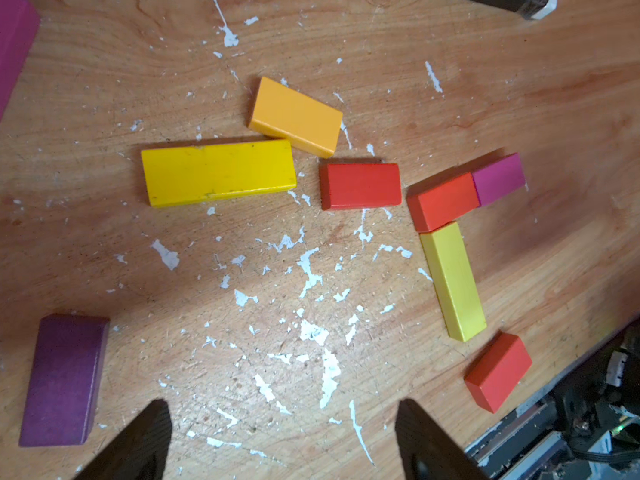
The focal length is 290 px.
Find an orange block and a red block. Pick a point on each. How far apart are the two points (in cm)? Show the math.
Orange block: at (295, 117), depth ≈ 18.9 cm
Red block: at (359, 186), depth ≈ 20.4 cm
Gap across the image ≈ 6.0 cm
Depth gap = 20.4 − 18.9 = 1.5 cm
Straight-line distance = √(gap across the image² + depth gap²) = √(6.0² + 1.5²) = 6.2 cm
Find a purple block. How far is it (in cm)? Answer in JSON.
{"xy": [63, 379], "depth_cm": 14.7}
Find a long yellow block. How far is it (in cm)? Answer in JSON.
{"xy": [217, 173], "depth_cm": 17.3}
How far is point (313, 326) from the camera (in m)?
0.21
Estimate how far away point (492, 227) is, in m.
0.27
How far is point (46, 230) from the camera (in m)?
0.16
